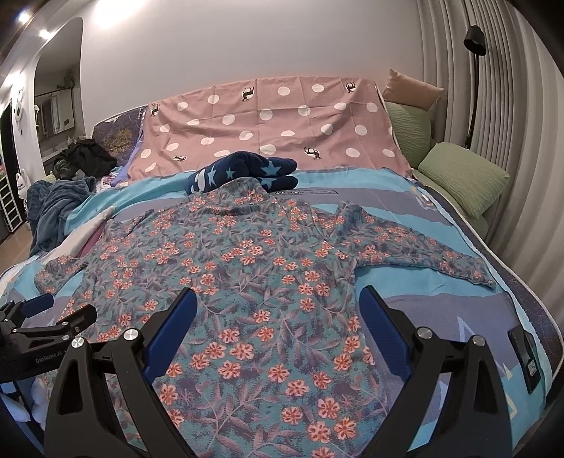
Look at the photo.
closer to camera (the dusty-pink cloth near <268, 123> vs pixel <187, 163>) = Pixel <187, 163>.
camera depth of pixel <419, 310> = 21.6 centimeters.
viewer distance to pixel <274, 101> = 103.9 centimeters.
farther from lens, pixel <244, 180> or pixel <110, 150> = Pixel <110, 150>.
pixel <261, 158> depth from viewpoint = 50.6 centimeters.
viewer distance to pixel <435, 111> = 102.3 centimeters.
distance between pixel <261, 158> and the dusty-pink cloth near <268, 123> = 64.6 centimeters.
